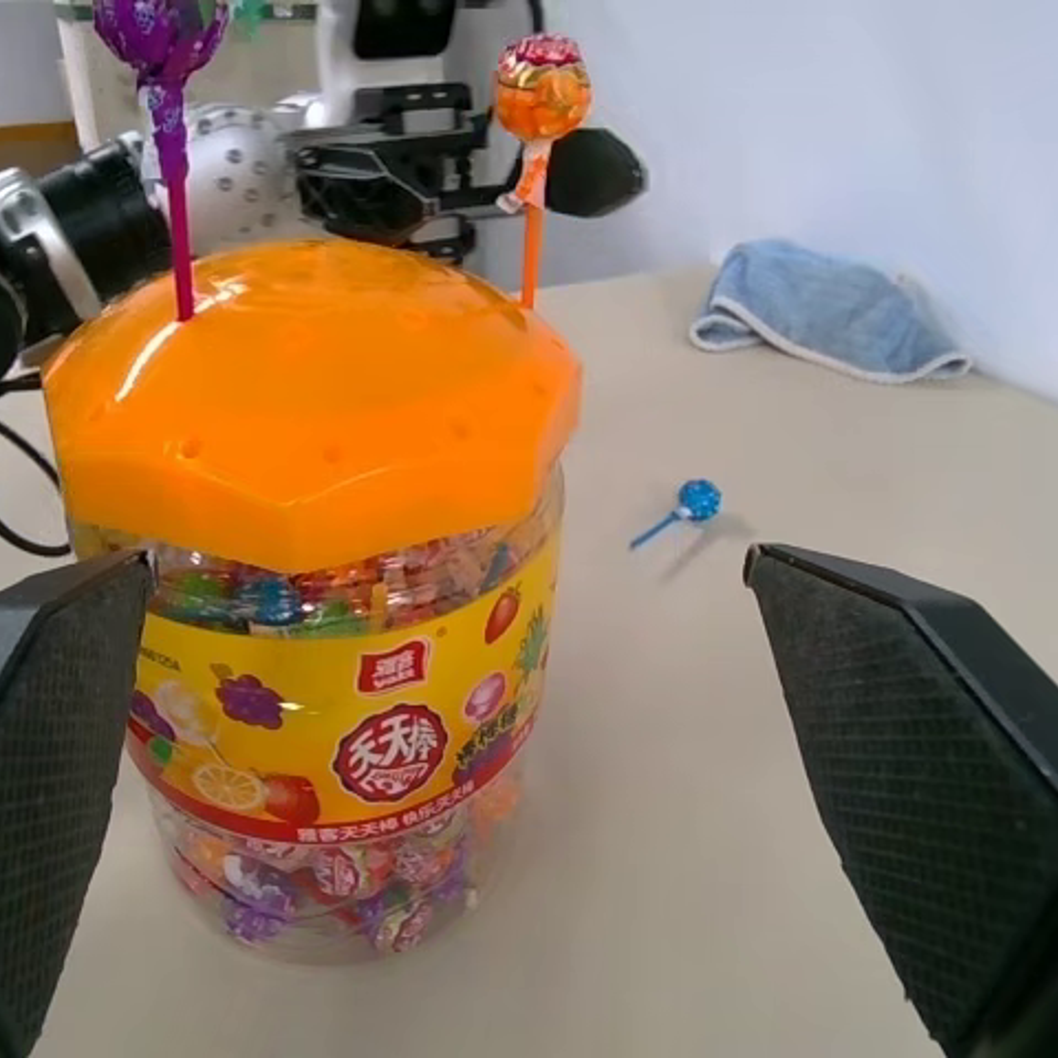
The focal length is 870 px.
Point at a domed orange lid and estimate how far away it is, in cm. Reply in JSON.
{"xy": [355, 402], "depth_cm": 19.1}
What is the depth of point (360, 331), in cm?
20.4
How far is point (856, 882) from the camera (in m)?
0.080
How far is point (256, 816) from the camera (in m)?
0.246
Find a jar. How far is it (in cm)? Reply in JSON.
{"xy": [327, 452], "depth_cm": 18.5}
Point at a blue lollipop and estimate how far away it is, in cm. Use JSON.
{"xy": [699, 497], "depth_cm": 50.9}
